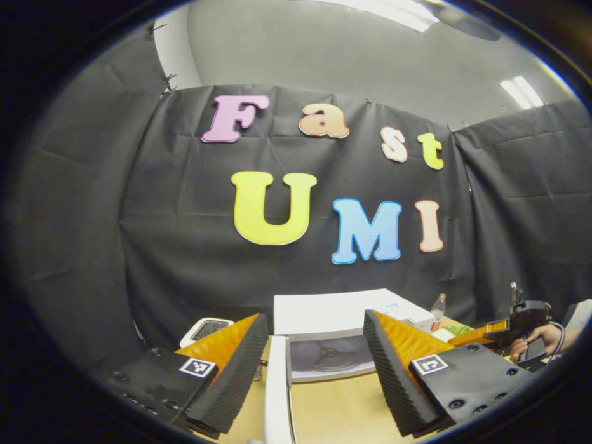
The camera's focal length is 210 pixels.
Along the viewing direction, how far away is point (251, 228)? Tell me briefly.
The camera is separated from point (251, 228) by 795mm.

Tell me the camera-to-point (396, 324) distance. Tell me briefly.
Point (396, 324) appears at a camera distance of 111mm.

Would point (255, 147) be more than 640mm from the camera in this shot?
yes

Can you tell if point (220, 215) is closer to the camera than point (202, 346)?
no

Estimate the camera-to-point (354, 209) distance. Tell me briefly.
In camera coordinates, point (354, 209) has a depth of 902mm.

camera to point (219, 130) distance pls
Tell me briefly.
From where the picture was taken, point (219, 130) is about 831mm away.

